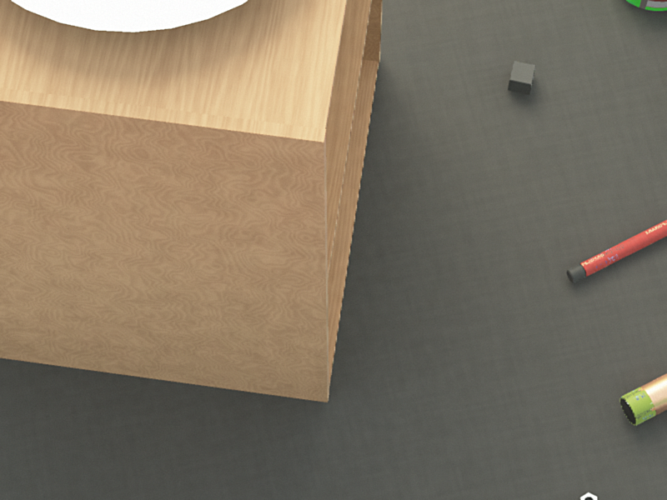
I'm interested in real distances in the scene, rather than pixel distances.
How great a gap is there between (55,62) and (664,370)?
0.65 m

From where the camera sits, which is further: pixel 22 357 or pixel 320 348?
pixel 22 357

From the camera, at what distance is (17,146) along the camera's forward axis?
1176 millimetres

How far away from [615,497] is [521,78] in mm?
376

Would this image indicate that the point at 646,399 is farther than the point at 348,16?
Yes

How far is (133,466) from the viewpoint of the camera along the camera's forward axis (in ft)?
5.02

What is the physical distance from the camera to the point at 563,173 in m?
1.63

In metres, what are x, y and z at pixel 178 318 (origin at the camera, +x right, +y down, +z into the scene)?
(-0.116, 0.052, 1.419)

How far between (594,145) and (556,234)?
9.3 cm

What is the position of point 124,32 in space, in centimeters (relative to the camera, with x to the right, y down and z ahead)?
(-12.6, -13.1, 113.9)

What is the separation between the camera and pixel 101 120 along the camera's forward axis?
1.12 meters

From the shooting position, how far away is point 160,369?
1534 mm

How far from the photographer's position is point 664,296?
5.204 feet

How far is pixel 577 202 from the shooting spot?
5.317 feet

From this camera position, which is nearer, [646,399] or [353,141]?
[646,399]

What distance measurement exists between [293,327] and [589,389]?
0.29 m

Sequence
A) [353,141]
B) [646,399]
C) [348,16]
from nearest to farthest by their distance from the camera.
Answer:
[348,16] → [646,399] → [353,141]

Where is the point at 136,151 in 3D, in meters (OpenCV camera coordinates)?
(-0.121, -0.061, 1.158)

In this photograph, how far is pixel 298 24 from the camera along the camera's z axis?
1141 mm

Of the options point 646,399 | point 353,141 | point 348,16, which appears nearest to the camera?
point 348,16

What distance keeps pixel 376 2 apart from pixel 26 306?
391 millimetres

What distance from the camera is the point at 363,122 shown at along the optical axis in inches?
64.63

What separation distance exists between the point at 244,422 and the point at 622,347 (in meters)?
0.32
